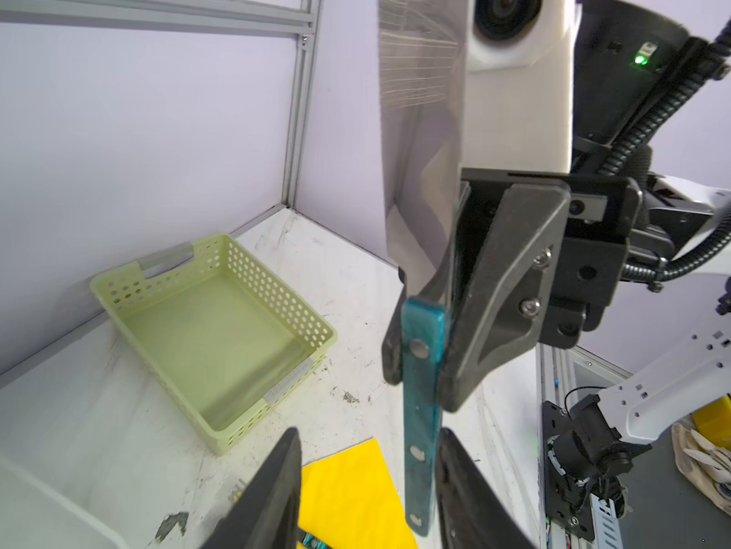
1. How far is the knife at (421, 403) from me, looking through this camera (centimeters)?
Approximately 9.5 cm.
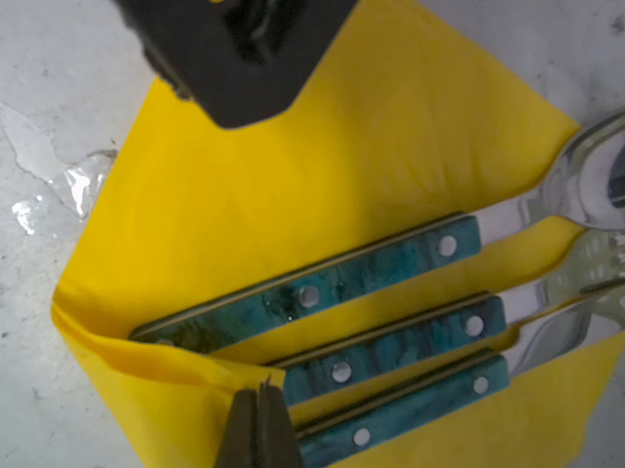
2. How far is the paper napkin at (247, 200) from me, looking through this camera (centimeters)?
Approximately 10.9 cm.
